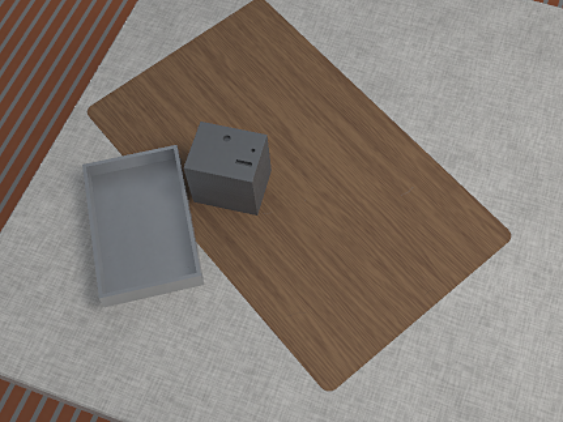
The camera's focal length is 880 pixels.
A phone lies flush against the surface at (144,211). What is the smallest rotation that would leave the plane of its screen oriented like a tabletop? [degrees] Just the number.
0

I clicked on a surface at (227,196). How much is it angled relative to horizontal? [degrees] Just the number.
90

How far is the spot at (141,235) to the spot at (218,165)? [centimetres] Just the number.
12

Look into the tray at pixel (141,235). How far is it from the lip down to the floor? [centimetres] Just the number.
2

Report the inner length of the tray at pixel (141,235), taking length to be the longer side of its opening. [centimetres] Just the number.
15

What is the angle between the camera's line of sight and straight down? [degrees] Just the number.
27

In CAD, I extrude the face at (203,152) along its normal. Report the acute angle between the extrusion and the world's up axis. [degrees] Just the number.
0

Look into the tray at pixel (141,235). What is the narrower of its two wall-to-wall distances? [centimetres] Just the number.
10

